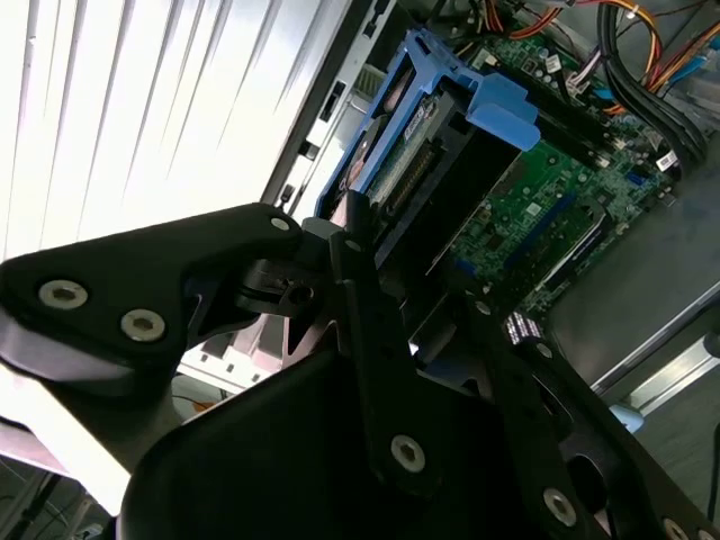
Which lies at the greater depth: the spot at (x=218, y=246) or the spot at (x=431, y=358)?
The spot at (x=431, y=358)
Guess how far the spot at (x=537, y=150) is from the lens. A rough figure will do.
0.44 metres
farther from camera: the spot at (x=456, y=358) than the spot at (x=667, y=50)?
Nope
